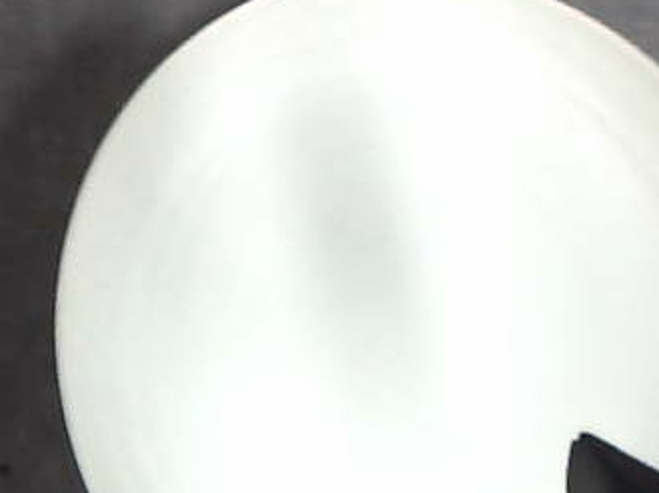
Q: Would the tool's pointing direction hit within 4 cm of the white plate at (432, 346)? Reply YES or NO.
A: NO
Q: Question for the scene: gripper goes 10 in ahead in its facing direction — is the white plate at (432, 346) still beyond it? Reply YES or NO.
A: NO
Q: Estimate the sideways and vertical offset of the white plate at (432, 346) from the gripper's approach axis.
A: 5.5 cm to the right / 4.7 cm down
